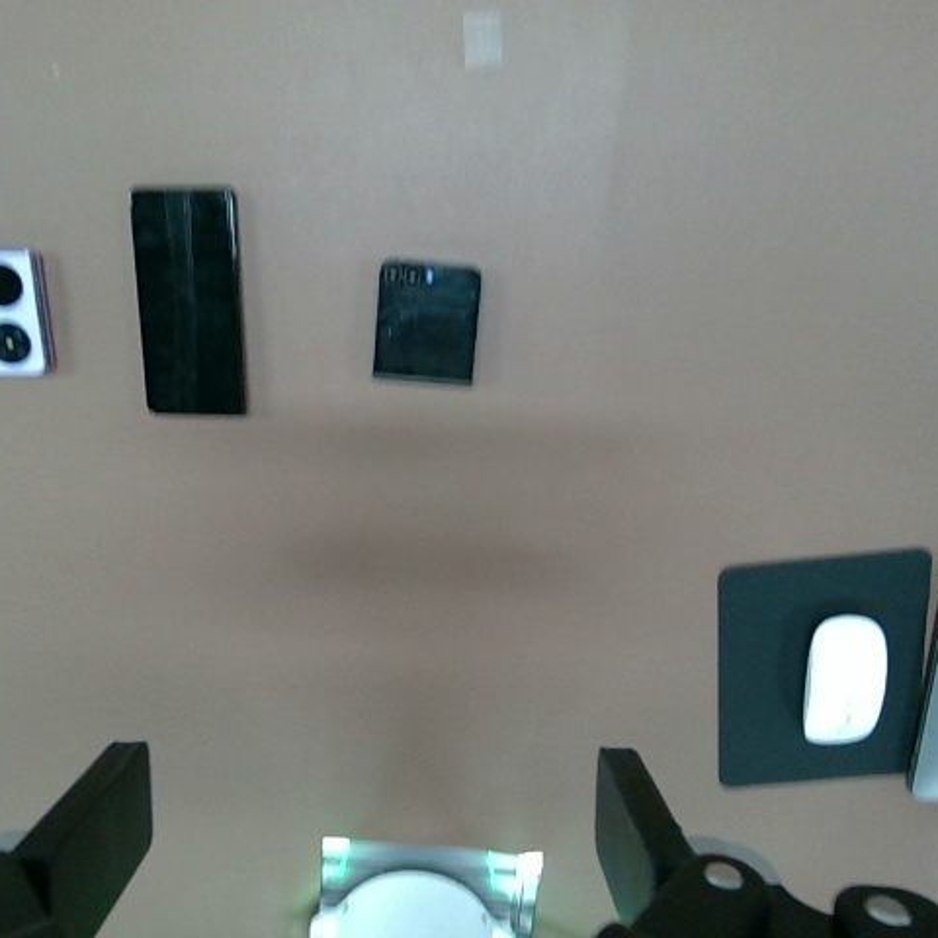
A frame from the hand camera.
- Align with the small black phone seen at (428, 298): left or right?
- right
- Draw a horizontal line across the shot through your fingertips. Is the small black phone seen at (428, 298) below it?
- no
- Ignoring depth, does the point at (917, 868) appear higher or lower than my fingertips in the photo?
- lower
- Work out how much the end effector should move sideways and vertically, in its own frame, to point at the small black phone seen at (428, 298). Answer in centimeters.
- 1.3cm right / 15.3cm up
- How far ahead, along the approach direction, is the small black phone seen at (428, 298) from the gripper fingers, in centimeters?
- 37.0cm
